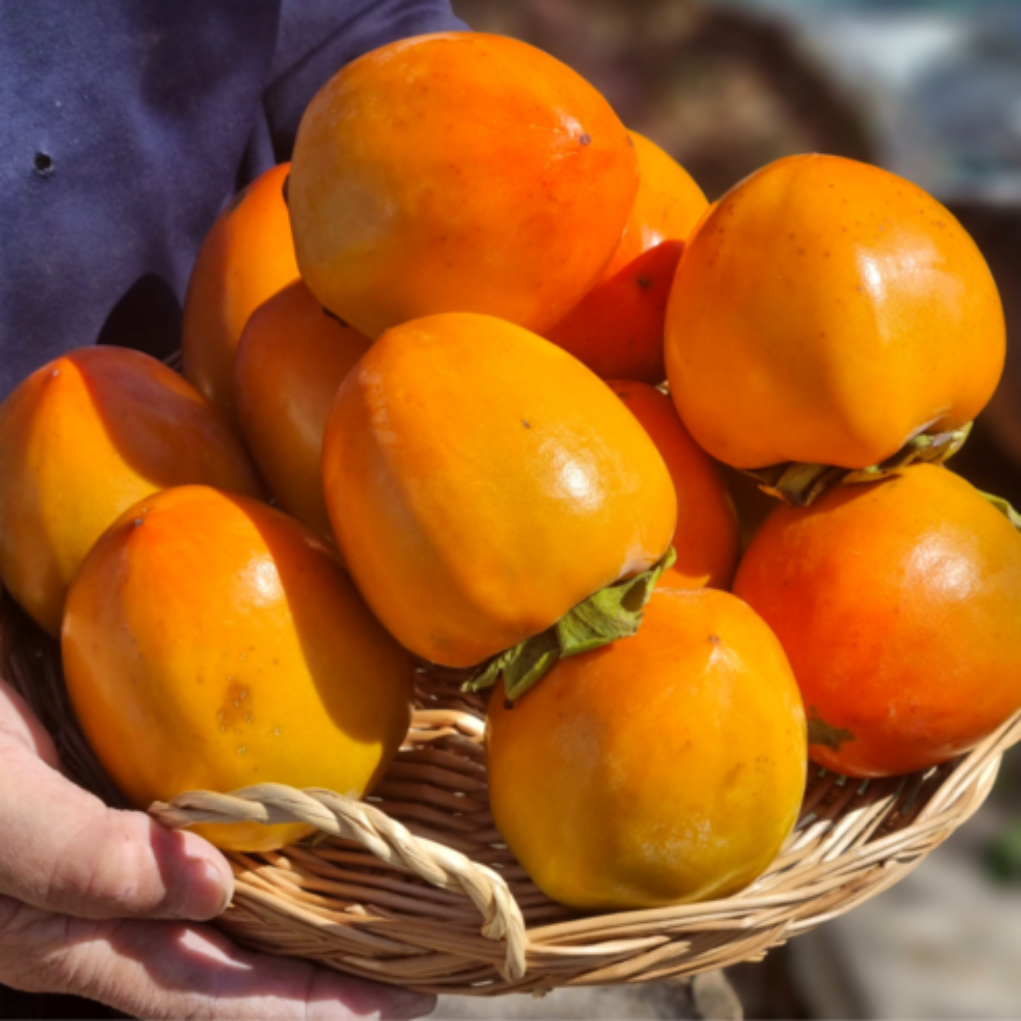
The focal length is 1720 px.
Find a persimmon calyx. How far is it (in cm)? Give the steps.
Location: (829, 476)
Edge pixels: (760, 488), (966, 438)
Size in the image = √((966 − 760)² + (488 − 438)²) = 212 px
Physical size ≈ 4.7 cm
Distance from the camera = focal length × physical size ÷ size in the image = 1720 × 4.7 ÷ 212 = 38.1 cm
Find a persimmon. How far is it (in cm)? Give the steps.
Location: (229, 660)
Edge pixels: (88, 557), (382, 768)
Size in the image = √((382 − 88)² + (768 − 557)²) = 362 px
Physical size ≈ 7.4 cm
Distance from the camera = focal length × physical size ÷ size in the image = 1720 × 7.4 ÷ 362 = 35.2 cm
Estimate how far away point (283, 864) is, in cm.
37.3
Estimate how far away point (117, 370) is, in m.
0.403
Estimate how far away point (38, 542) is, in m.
0.390
